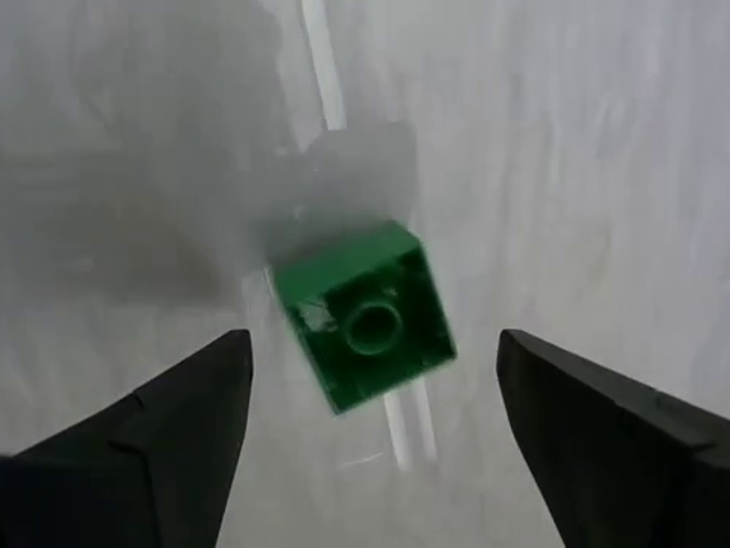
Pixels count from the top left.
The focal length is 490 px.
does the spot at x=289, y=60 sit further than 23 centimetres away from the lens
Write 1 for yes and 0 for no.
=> 0
